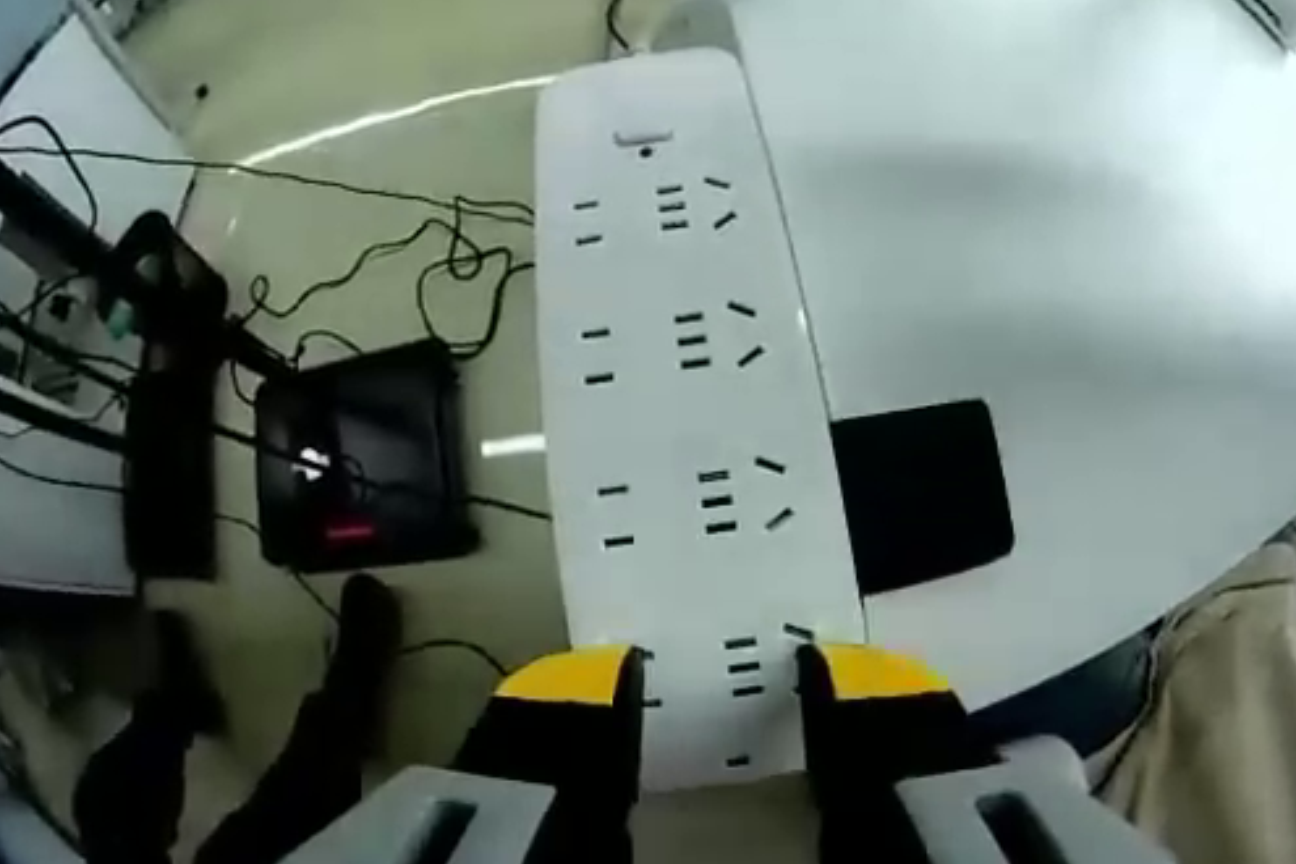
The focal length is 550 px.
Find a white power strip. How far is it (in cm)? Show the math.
Position in the image: (702, 535)
Edge pixels: (549, 444), (819, 394)
Size in the image = sqrt((819 - 549)^2 + (444 - 394)^2) = 275 px
Physical size: about 7.1 cm
Depth = focal length * physical size / size in the image = 550 * 7.1 / 275 = 14.2 cm
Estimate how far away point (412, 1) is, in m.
1.167
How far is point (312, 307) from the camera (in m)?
0.904
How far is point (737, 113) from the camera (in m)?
0.165
